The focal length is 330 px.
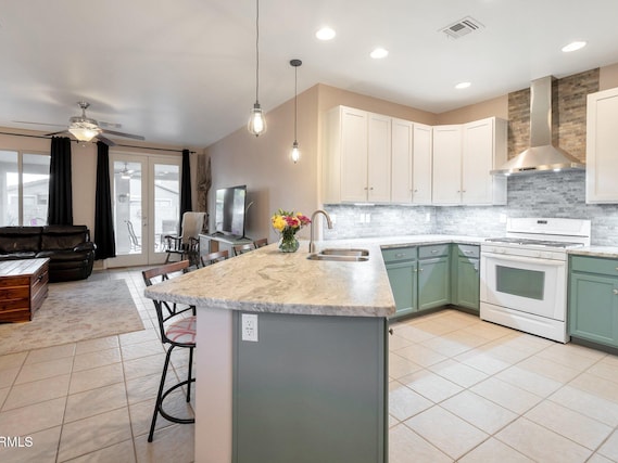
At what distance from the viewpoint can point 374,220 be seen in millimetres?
4467

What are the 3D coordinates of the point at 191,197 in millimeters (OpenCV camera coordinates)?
(-2918, -835, 8030)

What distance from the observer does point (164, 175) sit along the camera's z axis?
25.7 feet

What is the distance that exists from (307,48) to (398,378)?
3.01 m

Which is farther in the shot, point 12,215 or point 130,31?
point 12,215

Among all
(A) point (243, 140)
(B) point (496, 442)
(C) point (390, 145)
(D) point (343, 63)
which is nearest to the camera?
(B) point (496, 442)

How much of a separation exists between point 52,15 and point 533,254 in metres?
4.87

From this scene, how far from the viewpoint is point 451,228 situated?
4.96 m

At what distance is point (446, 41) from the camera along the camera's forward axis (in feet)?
9.84

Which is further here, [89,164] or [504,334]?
[89,164]

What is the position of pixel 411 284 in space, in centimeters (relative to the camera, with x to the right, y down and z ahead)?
(118, 62, 380)

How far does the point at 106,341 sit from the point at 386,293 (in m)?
3.09

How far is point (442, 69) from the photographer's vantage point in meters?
3.58

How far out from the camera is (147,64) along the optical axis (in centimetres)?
347

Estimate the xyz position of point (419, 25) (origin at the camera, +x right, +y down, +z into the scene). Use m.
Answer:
(0.92, -1.72, 2.74)

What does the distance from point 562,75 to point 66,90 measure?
600 centimetres

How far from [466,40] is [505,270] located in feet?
7.78

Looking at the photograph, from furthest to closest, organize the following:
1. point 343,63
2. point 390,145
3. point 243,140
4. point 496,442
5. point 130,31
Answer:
point 243,140
point 390,145
point 343,63
point 130,31
point 496,442

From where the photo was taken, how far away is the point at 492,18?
2.66m

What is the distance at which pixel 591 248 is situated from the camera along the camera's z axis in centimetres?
321

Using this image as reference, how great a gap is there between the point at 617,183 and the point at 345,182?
257 cm

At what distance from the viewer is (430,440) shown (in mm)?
1893

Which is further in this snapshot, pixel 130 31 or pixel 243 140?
pixel 243 140
